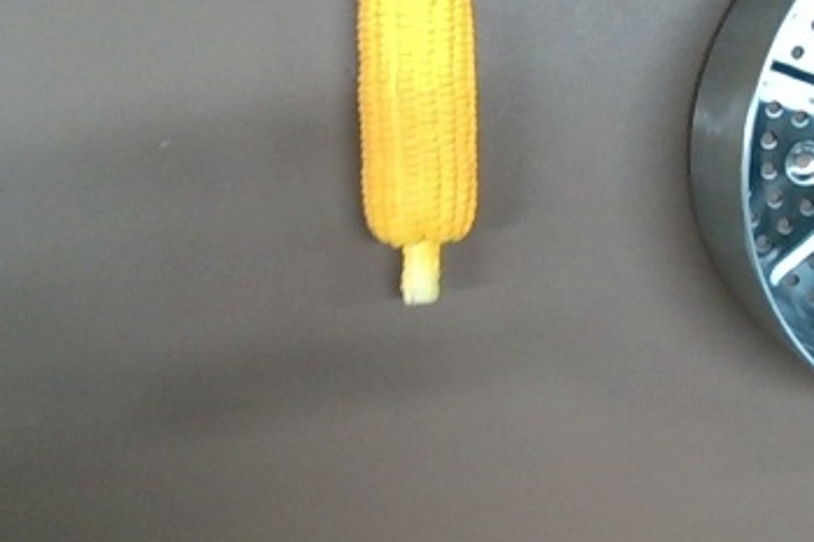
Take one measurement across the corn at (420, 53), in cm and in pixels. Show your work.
Physical span ≈ 4.7 cm
Edge pixels: (359, 53), (473, 53)
Span in the image = 473 - 359 = 114 px
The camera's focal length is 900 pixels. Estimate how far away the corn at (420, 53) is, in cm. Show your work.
Depth = focal length × physical span / span in the image = 900 × 4.7 / 114 = 37.1 cm
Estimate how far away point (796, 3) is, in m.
0.322
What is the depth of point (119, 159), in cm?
41.0
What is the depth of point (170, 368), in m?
0.444
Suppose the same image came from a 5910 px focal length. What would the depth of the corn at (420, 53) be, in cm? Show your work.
Depth = focal length × physical span / span in the image = 5910 × 4.7 / 114 = 243.7 cm
